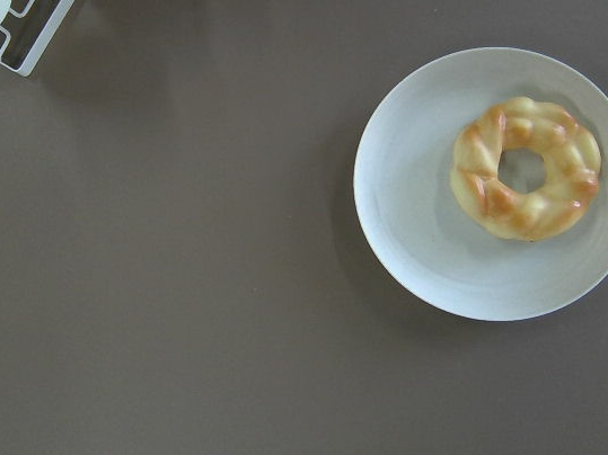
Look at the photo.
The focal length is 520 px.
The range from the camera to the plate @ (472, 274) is 39.5 centimetres.
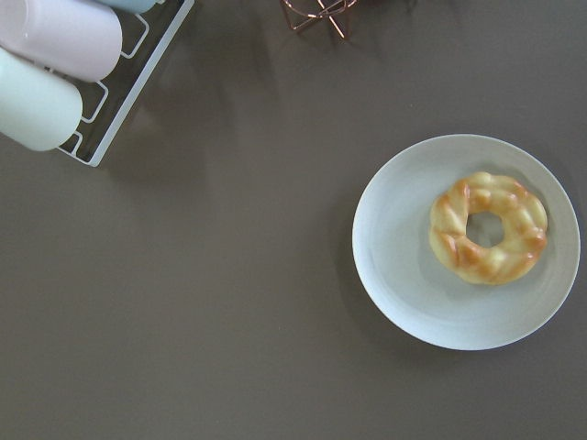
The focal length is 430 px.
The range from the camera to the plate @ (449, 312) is 40.3 centimetres.
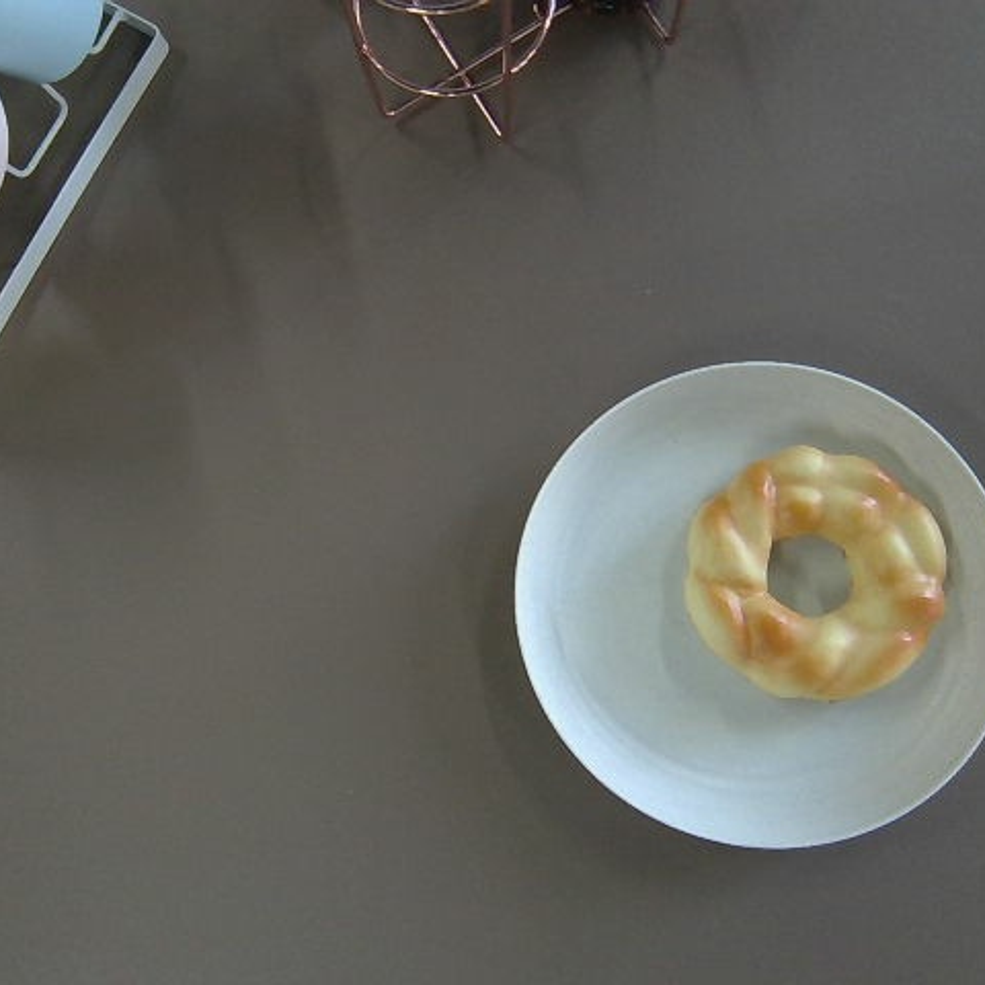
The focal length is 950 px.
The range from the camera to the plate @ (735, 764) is 40.7 centimetres.
